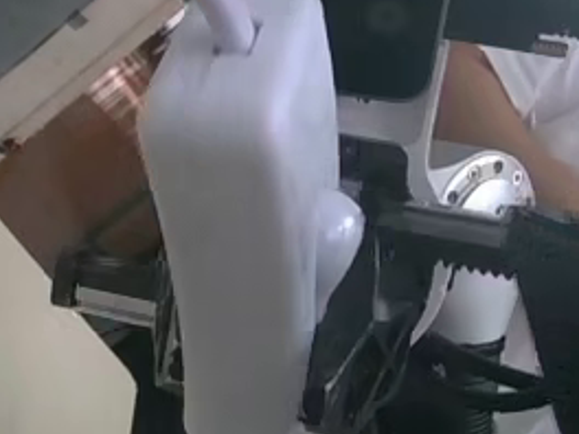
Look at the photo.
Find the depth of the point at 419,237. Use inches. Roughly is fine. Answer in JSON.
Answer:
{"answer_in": 7}
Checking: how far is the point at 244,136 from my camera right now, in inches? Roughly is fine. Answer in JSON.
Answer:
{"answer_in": 3}
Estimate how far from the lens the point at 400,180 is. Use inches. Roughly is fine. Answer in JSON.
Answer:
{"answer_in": 8}
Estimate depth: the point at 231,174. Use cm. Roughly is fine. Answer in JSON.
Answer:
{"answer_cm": 9}
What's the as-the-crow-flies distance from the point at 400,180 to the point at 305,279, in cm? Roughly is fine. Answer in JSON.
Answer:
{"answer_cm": 10}
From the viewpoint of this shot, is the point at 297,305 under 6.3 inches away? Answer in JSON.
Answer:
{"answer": true}
